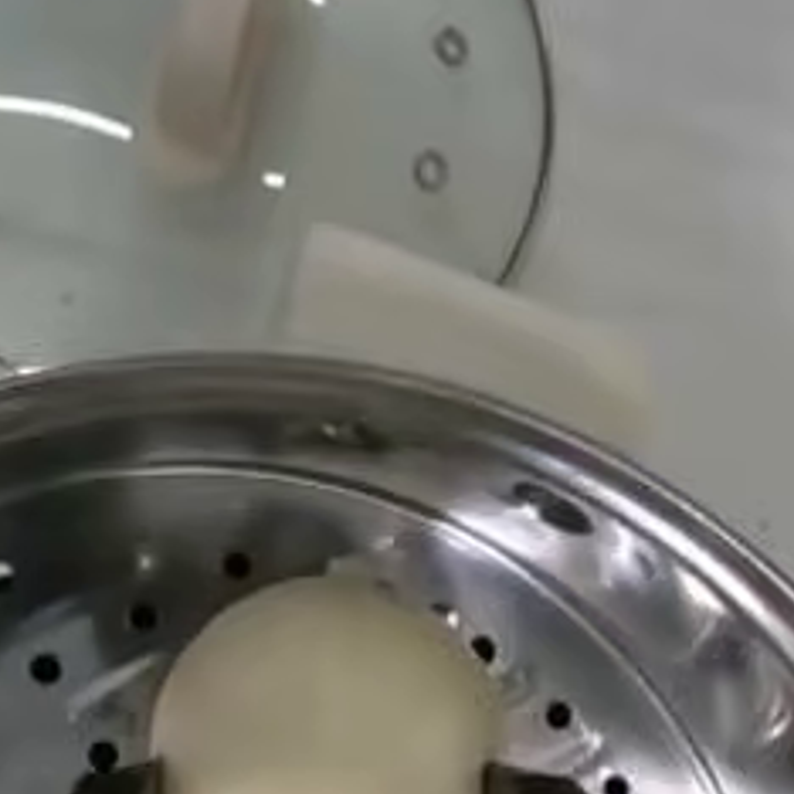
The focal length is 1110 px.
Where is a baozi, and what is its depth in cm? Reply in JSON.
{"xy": [327, 738], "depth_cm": 22.5}
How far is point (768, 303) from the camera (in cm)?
45.9
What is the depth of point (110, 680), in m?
0.251
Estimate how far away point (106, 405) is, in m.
0.238
